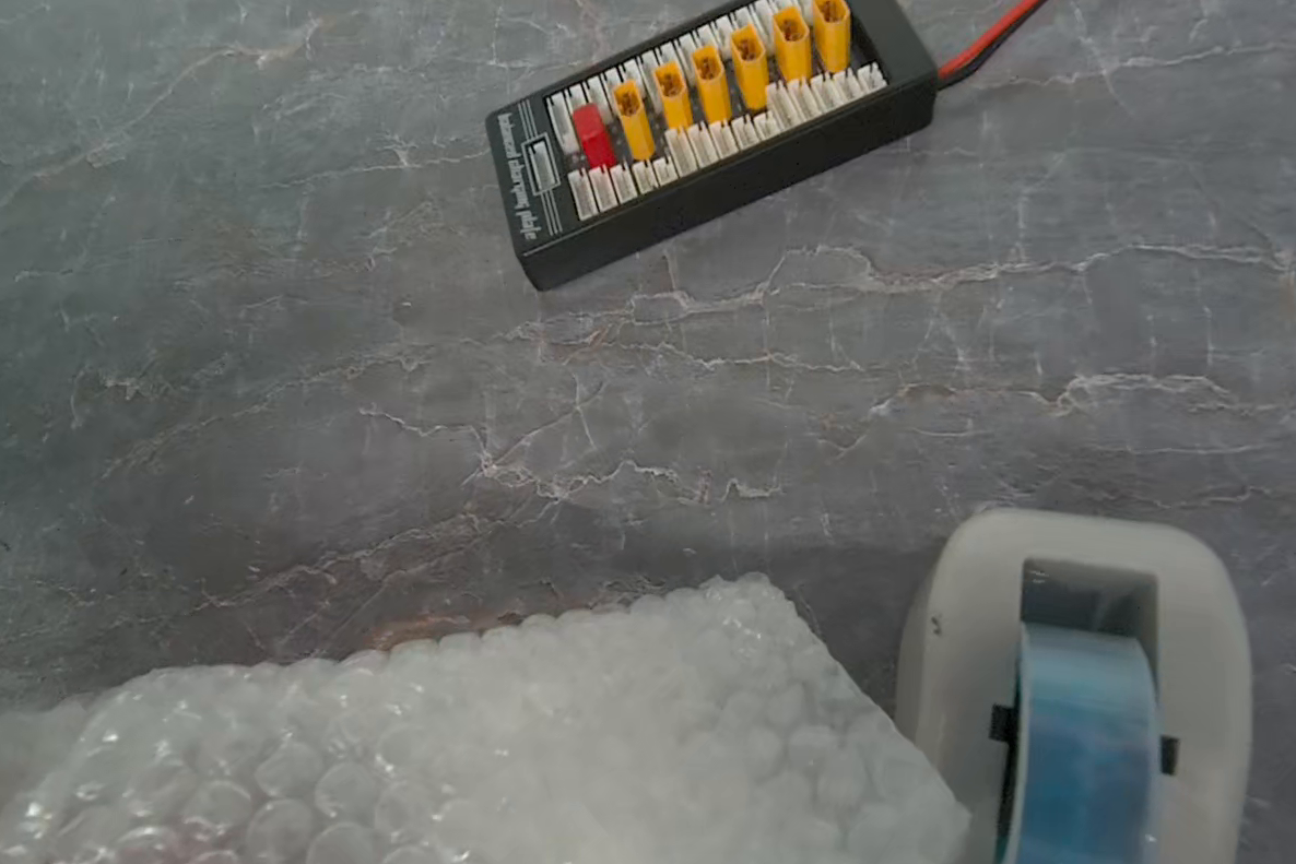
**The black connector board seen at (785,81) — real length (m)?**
0.143

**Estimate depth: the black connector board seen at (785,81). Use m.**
0.246

